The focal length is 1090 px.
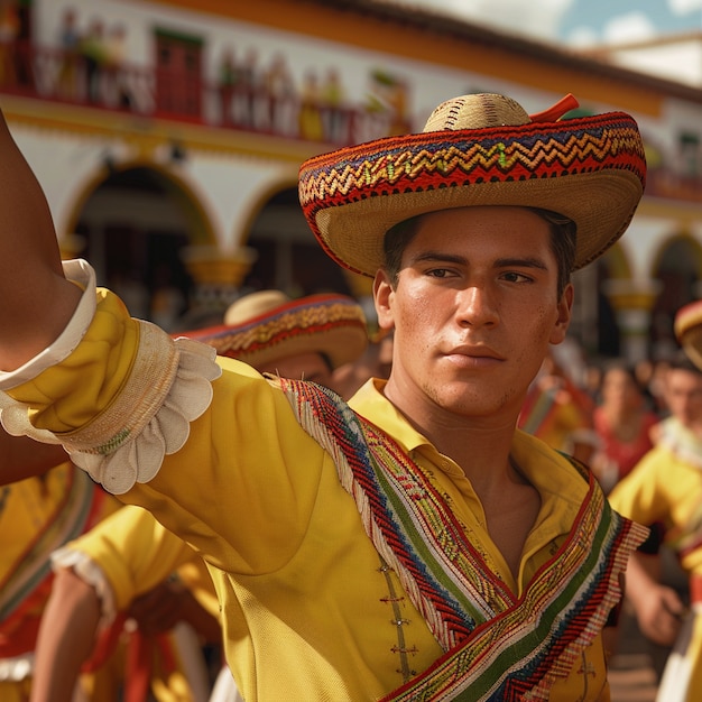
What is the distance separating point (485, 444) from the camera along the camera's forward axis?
208cm

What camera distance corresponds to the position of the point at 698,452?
437 cm

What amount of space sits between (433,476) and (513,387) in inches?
8.3

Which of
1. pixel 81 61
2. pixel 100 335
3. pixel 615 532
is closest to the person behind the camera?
pixel 100 335

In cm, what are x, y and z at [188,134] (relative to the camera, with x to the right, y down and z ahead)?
(-253, -339, 1700)

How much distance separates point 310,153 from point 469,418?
1692 centimetres

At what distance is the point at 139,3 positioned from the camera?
16.6 m

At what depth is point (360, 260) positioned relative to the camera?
2246mm

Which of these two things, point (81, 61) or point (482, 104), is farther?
point (81, 61)

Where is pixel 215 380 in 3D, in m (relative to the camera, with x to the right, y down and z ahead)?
(-0.20, 0.04, 1.62)

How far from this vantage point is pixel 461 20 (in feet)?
69.4

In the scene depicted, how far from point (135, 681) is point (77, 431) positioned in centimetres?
279

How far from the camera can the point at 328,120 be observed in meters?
19.0

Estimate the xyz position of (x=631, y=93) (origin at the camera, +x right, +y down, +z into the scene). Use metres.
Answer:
(6.59, -6.04, 25.52)

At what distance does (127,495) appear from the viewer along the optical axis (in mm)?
1552

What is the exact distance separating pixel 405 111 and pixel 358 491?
19.4 metres

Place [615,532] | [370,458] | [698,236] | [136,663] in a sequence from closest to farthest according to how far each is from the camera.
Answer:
[370,458] → [615,532] → [136,663] → [698,236]

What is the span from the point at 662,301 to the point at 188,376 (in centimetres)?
2847

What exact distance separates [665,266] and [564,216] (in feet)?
92.3

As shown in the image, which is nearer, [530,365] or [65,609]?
[530,365]

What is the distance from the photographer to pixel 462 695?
173cm

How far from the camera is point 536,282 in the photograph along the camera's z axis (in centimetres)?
197

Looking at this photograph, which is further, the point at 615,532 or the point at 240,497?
the point at 615,532
